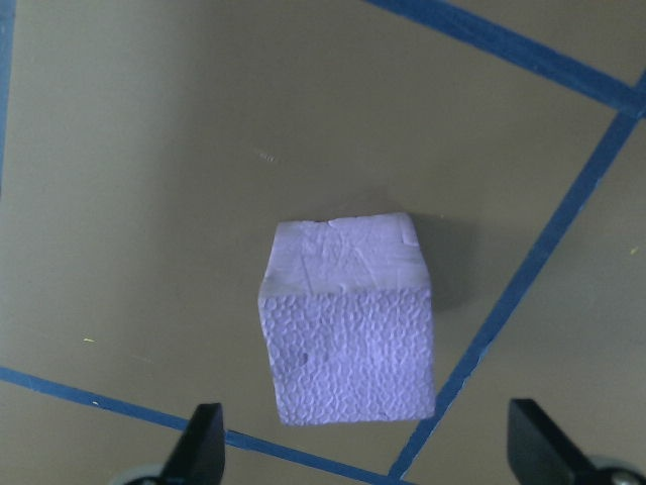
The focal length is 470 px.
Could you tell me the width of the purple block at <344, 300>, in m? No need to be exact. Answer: about 0.06 m
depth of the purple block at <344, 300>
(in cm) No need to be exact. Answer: about 15 cm
